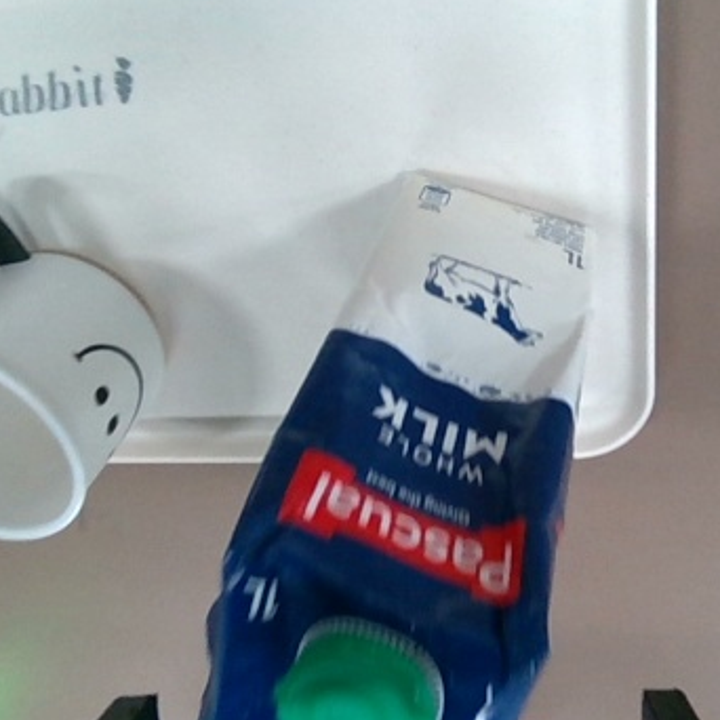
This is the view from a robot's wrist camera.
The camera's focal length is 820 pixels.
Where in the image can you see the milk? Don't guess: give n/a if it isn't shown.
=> (409,531)
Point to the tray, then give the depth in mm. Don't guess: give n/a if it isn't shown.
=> (304,68), 292 millimetres
